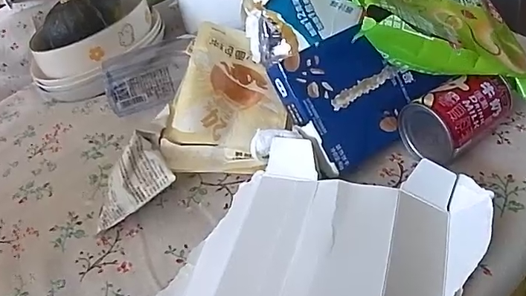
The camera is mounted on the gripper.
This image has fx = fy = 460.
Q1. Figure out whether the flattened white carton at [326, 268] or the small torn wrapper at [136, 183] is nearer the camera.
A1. the flattened white carton

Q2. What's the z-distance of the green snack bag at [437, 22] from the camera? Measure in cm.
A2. 31.4 centimeters

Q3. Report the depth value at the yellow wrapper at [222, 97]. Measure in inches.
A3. 13.9 inches

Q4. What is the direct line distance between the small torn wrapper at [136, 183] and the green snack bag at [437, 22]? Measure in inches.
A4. 10.0 inches

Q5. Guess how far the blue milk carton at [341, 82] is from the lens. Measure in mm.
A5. 311 millimeters

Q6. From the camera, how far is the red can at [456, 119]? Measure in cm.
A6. 29.8 centimeters

